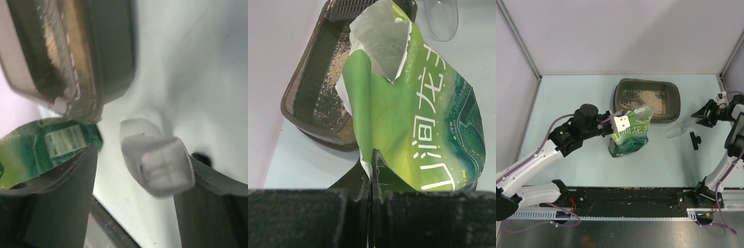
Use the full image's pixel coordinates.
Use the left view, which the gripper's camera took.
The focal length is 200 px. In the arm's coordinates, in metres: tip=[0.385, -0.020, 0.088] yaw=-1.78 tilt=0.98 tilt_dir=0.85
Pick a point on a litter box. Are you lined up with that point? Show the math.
Litter box: at (69, 51)
Spot straight below the gripper: (194, 121)
Error right in the image ≈ -0.087 m
Error up in the image ≈ 0.060 m
Image right, in the arm's axes = (cos(yaw), sin(yaw)) = (cos(-1.78), sin(-1.78)) = (-0.208, -0.978)
Image up, in the arm's axes = (-sin(yaw), cos(yaw)) = (0.978, -0.208)
Move = error right × image right + error up × image up = -0.087 × (-0.208, -0.978) + 0.060 × (0.978, -0.208) = (0.077, 0.073) m
Goal = tip + move = (0.385, -0.020) + (0.077, 0.073) = (0.462, 0.053) m
Distance to move = √(0.077² + 0.073²) = 0.106 m
Lined up (within 0.02 m)? 0.106 ≥ 0.02, so no
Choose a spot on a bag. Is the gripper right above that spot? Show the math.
Bag: at (28, 150)
Spot straight below the gripper: (194, 121)
Error right in the image ≈ -0.240 m
Error up in the image ≈ -0.110 m
Image right, in the arm's axes = (cos(yaw), sin(yaw)) = (cos(-1.78), sin(-1.78)) = (-0.208, -0.978)
Image up, in the arm's axes = (-sin(yaw), cos(yaw)) = (0.978, -0.208)
Move = error right × image right + error up × image up = -0.240 × (-0.208, -0.978) + (-0.110) × (0.978, -0.208) = (-0.058, 0.258) m
Goal = tip + move = (0.385, -0.020) + (-0.058, 0.258) = (0.327, 0.238) m
Distance to move = √((-0.058)² + 0.258²) = 0.264 m
Lined up (within 0.02 m)? 0.264 ≥ 0.02, so no
